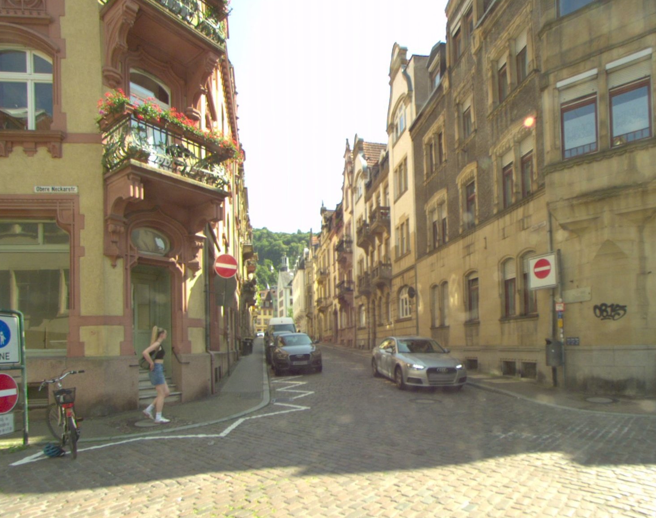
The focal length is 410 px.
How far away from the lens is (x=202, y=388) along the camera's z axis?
9.55 metres

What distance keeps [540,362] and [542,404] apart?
2.06 metres

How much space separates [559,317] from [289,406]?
23.4ft

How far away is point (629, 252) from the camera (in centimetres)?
870

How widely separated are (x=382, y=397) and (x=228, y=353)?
8199 millimetres

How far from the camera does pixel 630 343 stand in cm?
832

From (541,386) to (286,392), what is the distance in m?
7.17

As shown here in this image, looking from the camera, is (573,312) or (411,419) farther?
(573,312)

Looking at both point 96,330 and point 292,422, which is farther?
point 96,330

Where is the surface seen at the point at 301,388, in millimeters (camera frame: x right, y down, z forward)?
(-793, 3964, 12132)

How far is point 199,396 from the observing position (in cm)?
945

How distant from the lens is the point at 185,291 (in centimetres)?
987

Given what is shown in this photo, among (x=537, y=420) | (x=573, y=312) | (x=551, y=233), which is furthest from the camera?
(x=551, y=233)

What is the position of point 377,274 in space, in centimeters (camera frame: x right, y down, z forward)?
(319, 102, 2512)

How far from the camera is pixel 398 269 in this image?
2314 centimetres

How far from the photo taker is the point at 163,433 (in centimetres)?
721

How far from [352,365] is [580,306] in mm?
11112

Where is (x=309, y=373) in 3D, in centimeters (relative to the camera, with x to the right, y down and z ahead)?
(-68, 458, 1582)

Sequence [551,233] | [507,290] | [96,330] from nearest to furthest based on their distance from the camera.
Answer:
[96,330] < [551,233] < [507,290]

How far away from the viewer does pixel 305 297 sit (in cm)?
7258

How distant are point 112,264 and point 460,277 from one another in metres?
11.8

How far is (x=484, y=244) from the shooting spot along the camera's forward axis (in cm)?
1402

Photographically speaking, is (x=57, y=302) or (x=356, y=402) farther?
(x=57, y=302)
